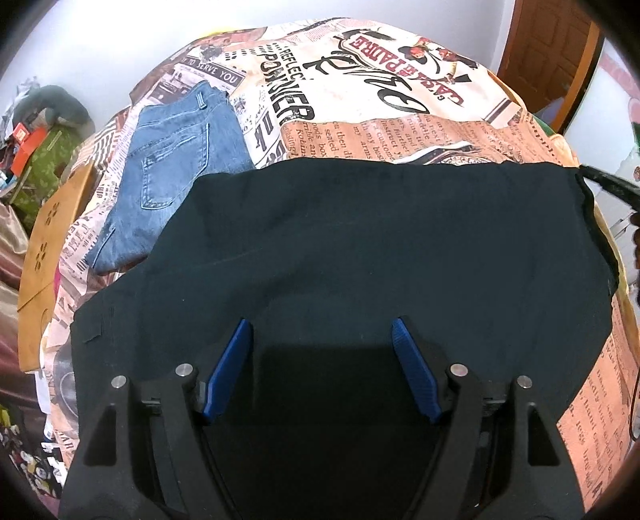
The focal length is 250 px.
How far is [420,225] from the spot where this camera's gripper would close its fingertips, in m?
0.080

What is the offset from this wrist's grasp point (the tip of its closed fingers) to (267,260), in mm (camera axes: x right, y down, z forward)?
(-29, -34, 0)

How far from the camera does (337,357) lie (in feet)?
0.353

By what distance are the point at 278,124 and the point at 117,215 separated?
23.0 centimetres

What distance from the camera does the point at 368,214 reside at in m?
0.147

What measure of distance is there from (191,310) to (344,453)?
110 mm

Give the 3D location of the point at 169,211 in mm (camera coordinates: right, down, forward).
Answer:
(-165, -52, 227)

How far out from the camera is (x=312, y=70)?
34.2 cm

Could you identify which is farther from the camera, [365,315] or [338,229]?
[338,229]

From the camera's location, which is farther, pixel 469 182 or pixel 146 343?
pixel 469 182

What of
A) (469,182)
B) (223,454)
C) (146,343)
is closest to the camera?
(223,454)

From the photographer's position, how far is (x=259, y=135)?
25.5 cm

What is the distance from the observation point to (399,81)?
0.259 meters

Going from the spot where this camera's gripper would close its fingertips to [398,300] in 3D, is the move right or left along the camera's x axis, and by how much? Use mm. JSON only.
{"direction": "right", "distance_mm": 39}

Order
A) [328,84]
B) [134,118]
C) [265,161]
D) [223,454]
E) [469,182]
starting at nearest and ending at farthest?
[223,454]
[469,182]
[265,161]
[328,84]
[134,118]

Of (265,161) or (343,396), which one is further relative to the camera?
(265,161)

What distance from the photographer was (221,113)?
0.284m

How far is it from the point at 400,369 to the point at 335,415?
37 millimetres

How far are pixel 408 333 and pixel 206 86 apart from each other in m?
0.449

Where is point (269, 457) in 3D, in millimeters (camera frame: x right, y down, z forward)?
(-25, 95, 87)

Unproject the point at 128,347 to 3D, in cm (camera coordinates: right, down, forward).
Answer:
(-13.2, 6.1, 12.2)

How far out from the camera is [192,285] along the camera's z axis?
13.1 cm

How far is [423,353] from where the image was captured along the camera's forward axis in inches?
3.17

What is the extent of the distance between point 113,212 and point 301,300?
11.99 inches

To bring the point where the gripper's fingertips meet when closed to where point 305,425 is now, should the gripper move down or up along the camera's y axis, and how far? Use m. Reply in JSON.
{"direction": "down", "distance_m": 0.042}

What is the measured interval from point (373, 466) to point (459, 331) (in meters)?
0.081

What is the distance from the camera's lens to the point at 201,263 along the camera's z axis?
0.139 meters
